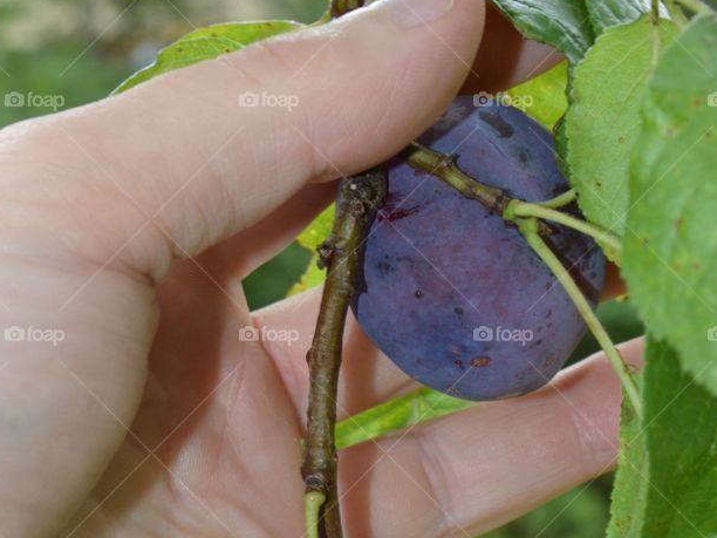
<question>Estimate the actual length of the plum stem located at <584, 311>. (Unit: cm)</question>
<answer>3.1 centimeters.</answer>
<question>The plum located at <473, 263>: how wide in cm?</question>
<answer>3.3 centimeters.</answer>
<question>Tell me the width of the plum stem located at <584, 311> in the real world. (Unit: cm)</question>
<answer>0.2 centimeters.</answer>
